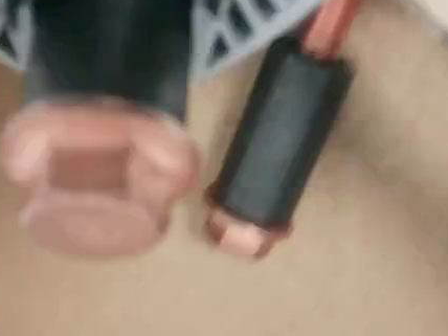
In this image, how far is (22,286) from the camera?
15.1cm

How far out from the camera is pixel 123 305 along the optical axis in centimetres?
15.3

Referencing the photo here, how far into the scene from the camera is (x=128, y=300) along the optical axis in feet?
0.505

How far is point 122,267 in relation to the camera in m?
0.156

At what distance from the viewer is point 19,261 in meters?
0.152
